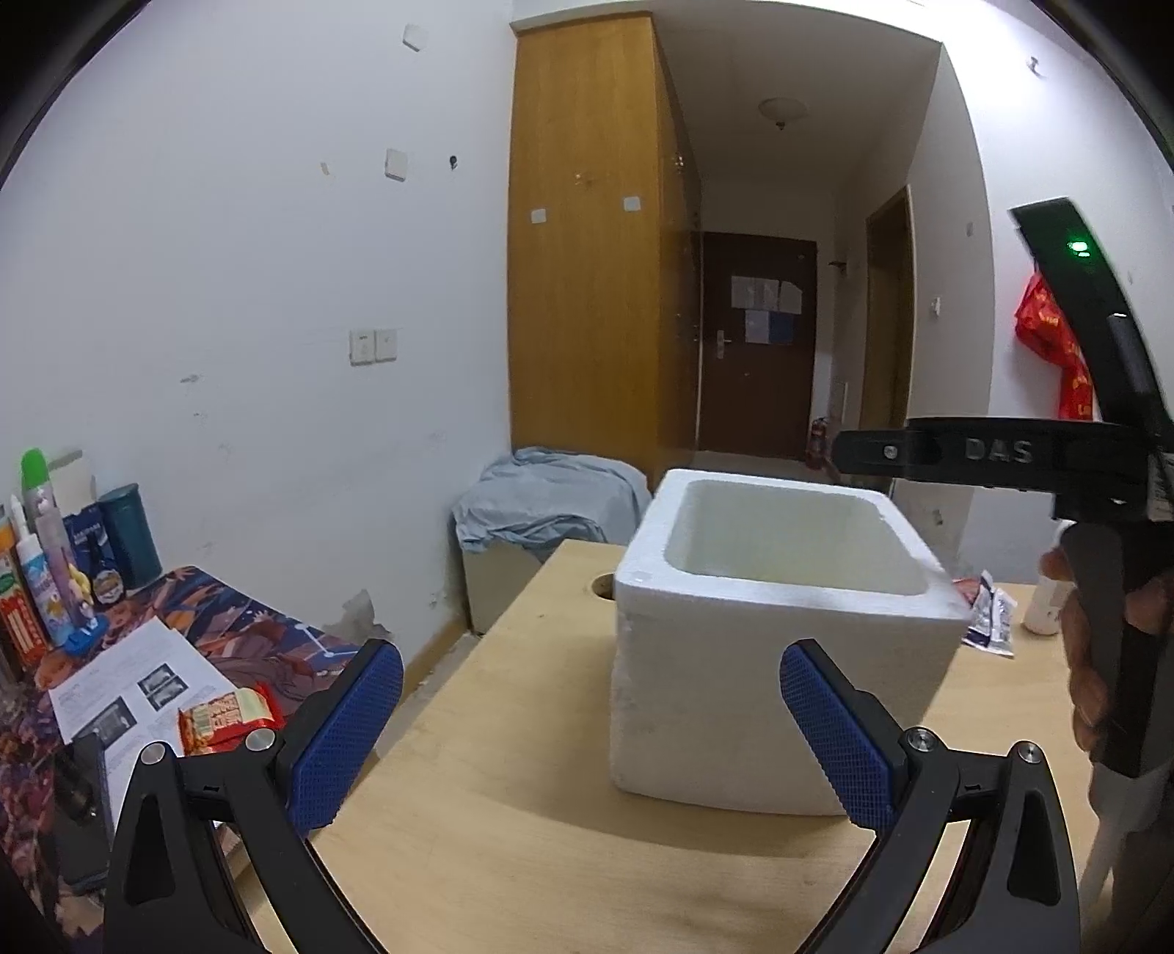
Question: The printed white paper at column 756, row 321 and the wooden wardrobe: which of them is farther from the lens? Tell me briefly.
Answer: It's the printed white paper.

